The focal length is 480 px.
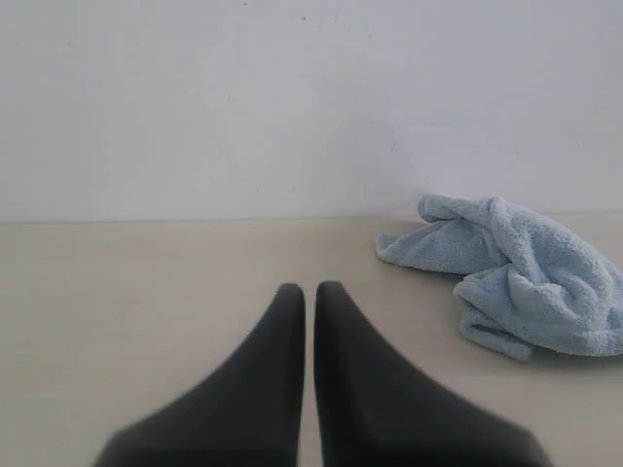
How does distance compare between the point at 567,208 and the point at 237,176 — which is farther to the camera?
the point at 567,208

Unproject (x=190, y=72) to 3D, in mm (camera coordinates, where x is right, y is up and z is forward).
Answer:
(-149, 174, 601)

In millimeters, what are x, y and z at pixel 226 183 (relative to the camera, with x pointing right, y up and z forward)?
(-117, 40, 672)

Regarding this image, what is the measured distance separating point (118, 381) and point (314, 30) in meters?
0.46

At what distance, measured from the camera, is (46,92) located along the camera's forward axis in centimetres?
58.2

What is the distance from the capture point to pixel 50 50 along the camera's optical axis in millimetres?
563

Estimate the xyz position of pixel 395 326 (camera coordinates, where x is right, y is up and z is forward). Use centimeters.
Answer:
(8.7, -11.7, 48.8)

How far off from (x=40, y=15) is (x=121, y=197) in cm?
23.4

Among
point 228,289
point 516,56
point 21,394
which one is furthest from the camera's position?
point 516,56

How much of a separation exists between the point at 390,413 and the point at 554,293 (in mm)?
427

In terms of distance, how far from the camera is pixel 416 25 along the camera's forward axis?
0.62 m

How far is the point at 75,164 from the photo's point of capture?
62.5cm

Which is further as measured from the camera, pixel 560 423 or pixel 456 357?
pixel 456 357

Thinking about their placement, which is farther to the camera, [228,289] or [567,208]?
[567,208]

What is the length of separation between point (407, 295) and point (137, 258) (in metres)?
0.32

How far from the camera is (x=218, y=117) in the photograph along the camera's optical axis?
63.1 centimetres

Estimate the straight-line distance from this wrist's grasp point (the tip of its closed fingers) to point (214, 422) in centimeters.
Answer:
6.3

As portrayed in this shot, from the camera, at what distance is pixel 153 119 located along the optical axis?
61.7 centimetres

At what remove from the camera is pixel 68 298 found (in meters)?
0.50

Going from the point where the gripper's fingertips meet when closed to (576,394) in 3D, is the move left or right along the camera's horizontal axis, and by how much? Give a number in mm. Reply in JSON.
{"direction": "right", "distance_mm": 228}

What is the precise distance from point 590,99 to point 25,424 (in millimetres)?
783

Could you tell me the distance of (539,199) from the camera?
2.565 ft

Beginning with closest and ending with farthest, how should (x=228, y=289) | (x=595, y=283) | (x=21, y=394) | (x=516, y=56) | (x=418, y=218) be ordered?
(x=21, y=394)
(x=595, y=283)
(x=228, y=289)
(x=516, y=56)
(x=418, y=218)

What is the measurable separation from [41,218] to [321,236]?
37.7cm

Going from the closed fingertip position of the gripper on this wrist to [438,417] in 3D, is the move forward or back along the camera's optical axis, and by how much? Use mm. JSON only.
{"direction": "back", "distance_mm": 59}

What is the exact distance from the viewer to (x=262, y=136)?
25.67 inches

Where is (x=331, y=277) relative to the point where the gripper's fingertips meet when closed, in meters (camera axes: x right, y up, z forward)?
(0.024, -0.046, 0.448)
